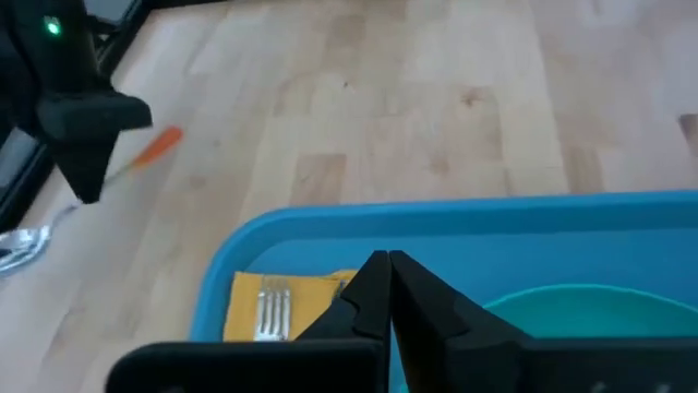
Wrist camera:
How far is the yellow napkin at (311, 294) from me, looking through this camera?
26.7 cm
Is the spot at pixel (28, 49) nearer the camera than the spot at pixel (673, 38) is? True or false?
True
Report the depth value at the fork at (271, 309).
26.4 cm
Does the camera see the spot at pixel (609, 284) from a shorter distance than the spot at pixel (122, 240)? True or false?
True
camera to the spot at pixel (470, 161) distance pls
31.0 cm
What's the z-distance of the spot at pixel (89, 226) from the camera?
35.3 cm
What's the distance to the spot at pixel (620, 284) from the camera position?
24.0 cm
